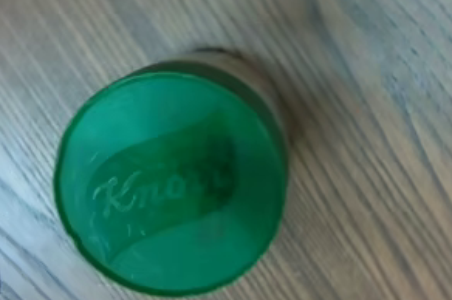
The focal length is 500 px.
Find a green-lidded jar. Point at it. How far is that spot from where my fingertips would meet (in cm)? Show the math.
Where the fingertips would meet: pixel (251, 276), depth ~ 9.5 cm
Green-lidded jar: pixel (172, 153), depth ~ 13.6 cm
Forward = object depth - fingertip depth = 13.6 - 9.5 = 4.1 cm
Right of the fingertips ~ -2.1 cm
Down from the fingertips ~ -1.8 cm
Total distance = sqrt(forward**2 + right**2 + down**2) = sqrt(4.1**2 + (-2.1)**2 + (-1.8)**2) = 4.9 cm
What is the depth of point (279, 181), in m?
0.137
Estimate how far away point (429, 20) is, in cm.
21.0
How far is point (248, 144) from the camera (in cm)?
13.6
